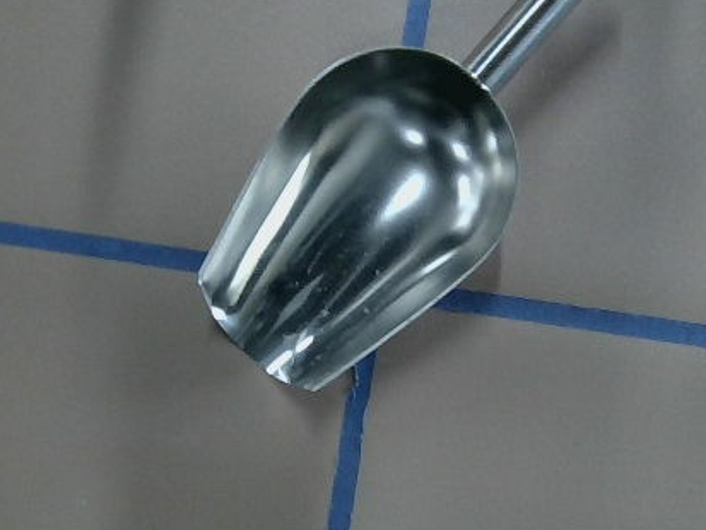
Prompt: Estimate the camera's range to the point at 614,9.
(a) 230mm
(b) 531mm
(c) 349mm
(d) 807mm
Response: c

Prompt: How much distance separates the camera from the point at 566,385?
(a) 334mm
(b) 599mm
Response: a

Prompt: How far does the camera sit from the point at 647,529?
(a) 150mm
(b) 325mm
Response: b

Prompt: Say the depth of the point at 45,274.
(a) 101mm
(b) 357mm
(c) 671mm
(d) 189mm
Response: b

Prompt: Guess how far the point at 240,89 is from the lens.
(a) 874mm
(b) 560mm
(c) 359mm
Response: c

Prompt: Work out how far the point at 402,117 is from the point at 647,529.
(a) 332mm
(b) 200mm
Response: b

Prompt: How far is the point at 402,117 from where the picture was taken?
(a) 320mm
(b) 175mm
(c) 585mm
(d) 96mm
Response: a

